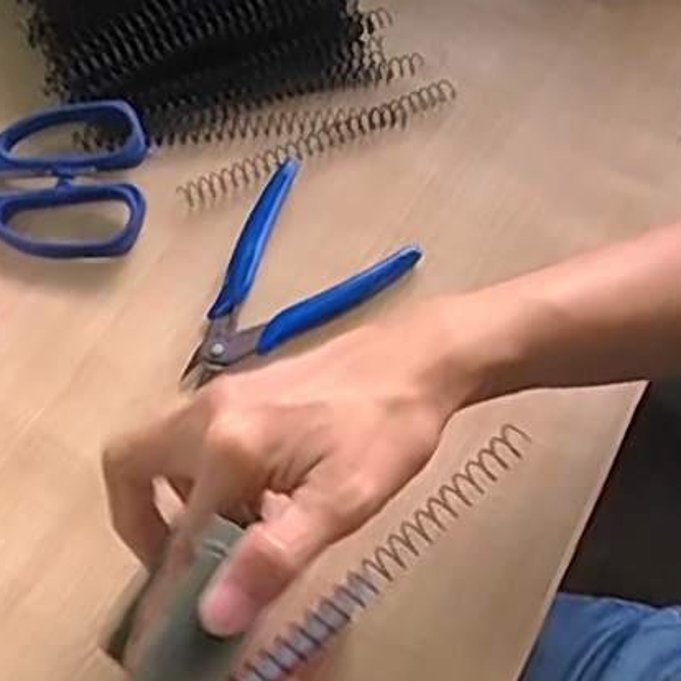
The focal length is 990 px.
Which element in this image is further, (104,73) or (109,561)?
(104,73)

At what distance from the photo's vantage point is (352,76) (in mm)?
532

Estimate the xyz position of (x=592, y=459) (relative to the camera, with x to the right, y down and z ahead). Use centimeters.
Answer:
(11.3, 5.2, 45.0)

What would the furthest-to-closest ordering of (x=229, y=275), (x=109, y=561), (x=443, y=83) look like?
(x=443, y=83) → (x=229, y=275) → (x=109, y=561)

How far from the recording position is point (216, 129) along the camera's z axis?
1.680 ft

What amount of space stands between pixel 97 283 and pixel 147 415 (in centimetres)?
7.4

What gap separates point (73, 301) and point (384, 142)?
0.179 metres

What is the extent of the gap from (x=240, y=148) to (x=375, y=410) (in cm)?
22.3

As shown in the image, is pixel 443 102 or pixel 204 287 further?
pixel 443 102

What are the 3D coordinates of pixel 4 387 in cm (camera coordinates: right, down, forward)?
(-14.9, 1.9, 45.2)

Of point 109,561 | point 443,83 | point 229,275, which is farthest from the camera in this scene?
point 443,83

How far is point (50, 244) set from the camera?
470mm

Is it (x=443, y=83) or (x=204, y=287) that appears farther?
(x=443, y=83)

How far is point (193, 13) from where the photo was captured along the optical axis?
0.507 m

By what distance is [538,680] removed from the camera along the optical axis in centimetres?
57.7

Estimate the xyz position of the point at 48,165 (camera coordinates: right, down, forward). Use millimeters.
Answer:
(-143, -87, 487)

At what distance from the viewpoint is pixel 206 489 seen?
32.6 centimetres

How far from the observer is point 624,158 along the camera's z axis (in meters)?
0.537

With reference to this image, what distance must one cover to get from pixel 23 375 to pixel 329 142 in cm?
19.0

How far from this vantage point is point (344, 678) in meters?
0.392

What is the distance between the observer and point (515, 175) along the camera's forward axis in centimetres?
52.7

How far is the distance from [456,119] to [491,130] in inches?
0.80
